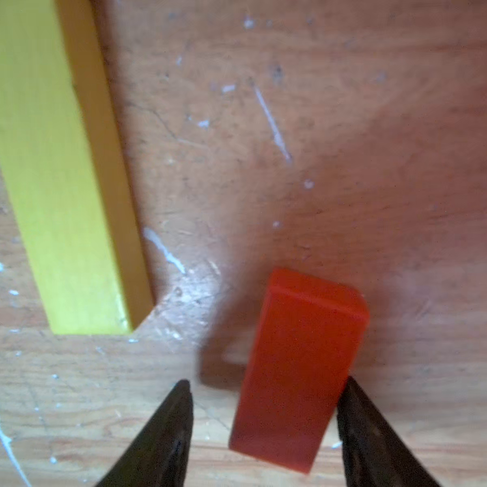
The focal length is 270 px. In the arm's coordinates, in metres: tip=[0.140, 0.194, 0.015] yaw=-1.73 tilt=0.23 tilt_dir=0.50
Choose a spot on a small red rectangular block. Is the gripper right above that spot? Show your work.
Small red rectangular block: pixel (301, 363)
Spot straight below the gripper: (267, 395)
Error right in the picture ≈ 0.012 m
Error up in the picture ≈ 0.019 m
Picture right, in the arm's axes = (cos(yaw), sin(yaw)) = (cos(-1.73), sin(-1.73)) = (-0.159, -0.987)
Picture up, in the arm's axes = (-sin(yaw), cos(yaw)) = (0.987, -0.159)
Move = error right × picture right + error up × picture up = 0.012 × (-0.159, -0.987) + 0.019 × (0.987, -0.159) = (0.017, -0.015) m
Goal = tip + move = (0.140, 0.194) + (0.017, -0.015) = (0.157, 0.179) m
Distance to move = √(0.017² + (-0.015)²) = 0.023 m
Lined up (within 0.02 m)? 0.023 ≥ 0.02, so no
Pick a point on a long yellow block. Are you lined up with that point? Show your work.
Long yellow block: pixel (51, 169)
Spot straight below the gripper: (267, 395)
Error right in the picture ≈ -0.060 m
Error up in the picture ≈ 0.071 m
Picture right, in the arm's axes = (cos(yaw), sin(yaw)) = (cos(-1.73), sin(-1.73)) = (-0.159, -0.987)
Picture up, in the arm's axes = (-sin(yaw), cos(yaw)) = (0.987, -0.159)
Move = error right × picture right + error up × picture up = -0.060 × (-0.159, -0.987) + 0.071 × (0.987, -0.159) = (0.080, 0.048) m
Goal = tip + move = (0.140, 0.194) + (0.080, 0.048) = (0.220, 0.242) m
Distance to move = √(0.080² + 0.048²) = 0.093 m
Lined up (within 0.02 m)? 0.093 ≥ 0.02, so no
